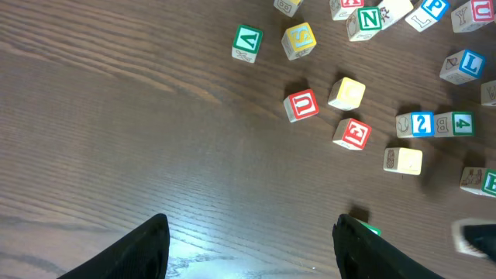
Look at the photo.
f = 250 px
Query: Should the camera swing right or left to bring the yellow cube at (401, 158) toward the centre of the view?
Result: Right.
Query: For someone opposite the camera, to bring the yellow-faced cube at (298, 41) closer to the pale block at (473, 15), should I say move it to your right or left?
Result: Left.
Query: Numbering the items starting from the image's left edge, which gets number 1, the pale block at (473, 15) or the yellow-faced cube at (298, 41)?
Result: The yellow-faced cube.
Query: If the camera image were accidentally flipped horizontally once, which side of the gripper would the yellow cube at (401, 158) be on, right or left?
Result: Left.
Query: With y measured upward from the image's bottom edge, is the y of the pale block at (473, 15) greater than the y of the yellow cube at (401, 158)?
Result: Yes.
